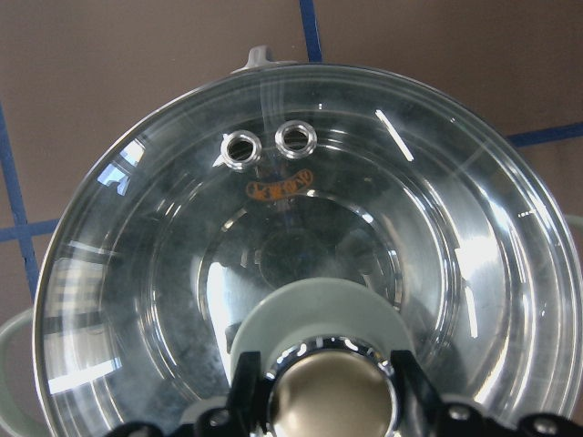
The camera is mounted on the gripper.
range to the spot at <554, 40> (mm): 303
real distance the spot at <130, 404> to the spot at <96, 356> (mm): 32
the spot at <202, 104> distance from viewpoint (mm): 189
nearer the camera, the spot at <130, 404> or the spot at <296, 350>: spot at <296, 350>
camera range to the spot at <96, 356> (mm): 205
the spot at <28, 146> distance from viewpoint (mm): 309
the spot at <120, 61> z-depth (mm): 303
